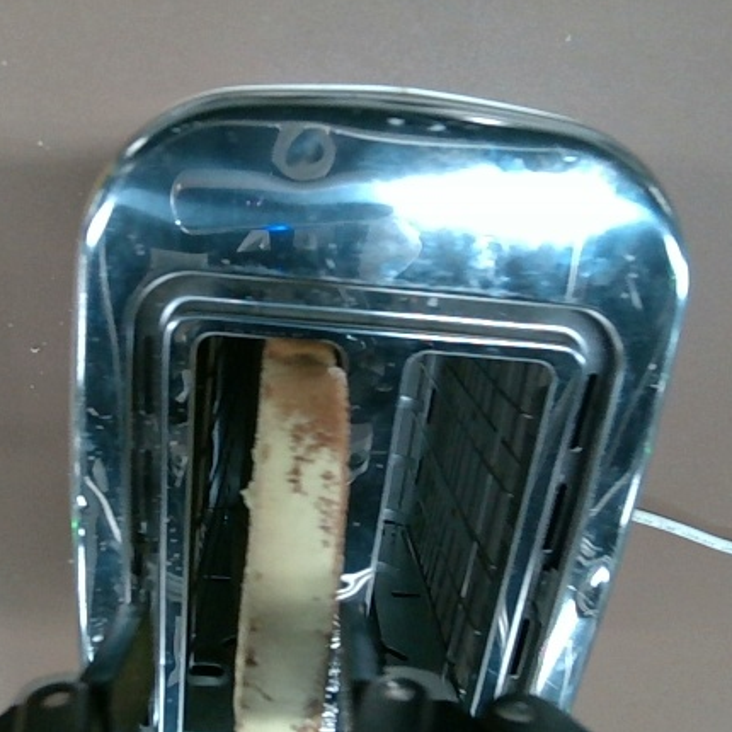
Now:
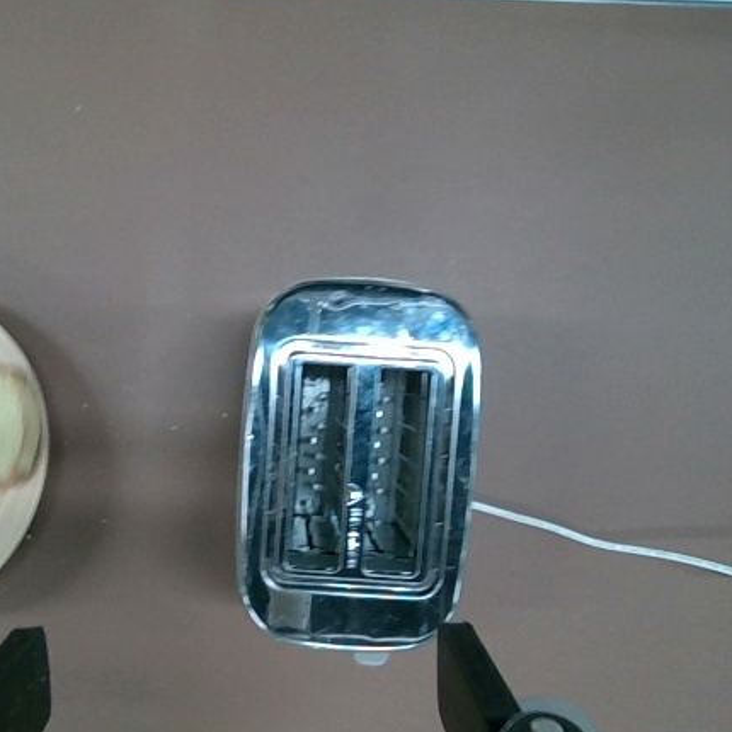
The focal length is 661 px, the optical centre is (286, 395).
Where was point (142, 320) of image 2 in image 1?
out of view
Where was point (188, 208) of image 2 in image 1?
out of view
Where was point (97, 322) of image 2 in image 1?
out of view
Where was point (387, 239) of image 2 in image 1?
out of view
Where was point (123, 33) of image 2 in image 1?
out of view
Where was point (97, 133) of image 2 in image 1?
out of view
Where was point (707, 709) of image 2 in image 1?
out of view
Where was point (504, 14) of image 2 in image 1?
out of view
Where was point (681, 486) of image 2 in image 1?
out of view
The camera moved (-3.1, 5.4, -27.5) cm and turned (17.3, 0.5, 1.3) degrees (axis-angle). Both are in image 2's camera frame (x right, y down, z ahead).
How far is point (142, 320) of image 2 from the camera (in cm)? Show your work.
Same point in image 1: out of view, so can't triangulate
Estimated depth: about 60.8 cm
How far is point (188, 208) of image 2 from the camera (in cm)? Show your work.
Same point in image 1: out of view, so can't triangulate
Estimated depth: about 60.4 cm
